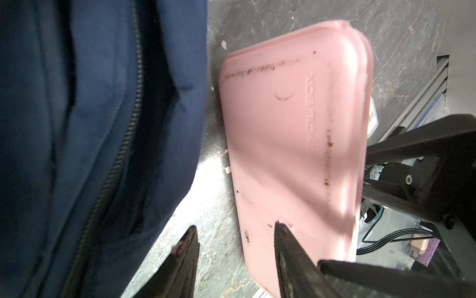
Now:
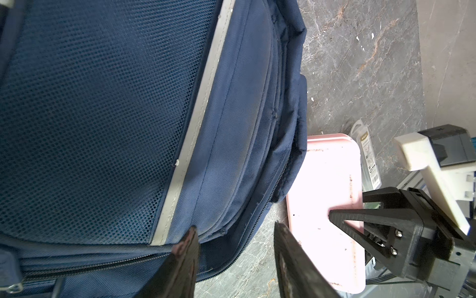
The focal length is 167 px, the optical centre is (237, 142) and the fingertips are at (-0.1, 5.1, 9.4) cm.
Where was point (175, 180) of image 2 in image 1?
out of view
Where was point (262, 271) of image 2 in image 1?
[209, 286]
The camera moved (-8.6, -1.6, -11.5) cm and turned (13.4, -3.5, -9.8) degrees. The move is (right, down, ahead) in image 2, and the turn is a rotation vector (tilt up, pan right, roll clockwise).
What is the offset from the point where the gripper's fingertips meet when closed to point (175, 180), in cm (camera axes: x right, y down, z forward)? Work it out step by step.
In image 1: out of view, so can't triangulate
Depth: about 12.5 cm
Right of the camera: about -4.7 cm
Down from the camera: about 2.7 cm
Offset = (right, down, depth) - fingertips = (-4.7, 2.7, 12.5) - (-0.1, 5.1, 9.4) = (-4.6, -2.4, 3.1) cm
If I closed now, would that point be between the fingertips? no
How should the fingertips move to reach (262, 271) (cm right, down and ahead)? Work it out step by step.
In image 1: (209, 286)
Lens distortion: small
Corrected for the turn = (209, 286) rotated by (-13.4, 3.5, 9.8) degrees = (179, 361)
Disparity in y = 361 - 271 = 90 px
Pixels from centre = 361 - 142 = 219 px
Depth = (focal length * move down - pixels from centre * move ahead) / disparity = (167 * (-1.6) - 219 * (-11.5)) / 90 = (-267.2 - (-2518.5)) / 90 = 2251.3 / 90 = 25.0 cm
Right of the camera: about 3.8 cm
Down from the camera: about 18.1 cm
Offset = (right, down, depth) - fingertips = (3.8, 18.1, 25.0) - (-0.1, 5.1, 9.4) = (3.9, 13.0, 15.6) cm
If I closed now, would that point be between the fingertips? no
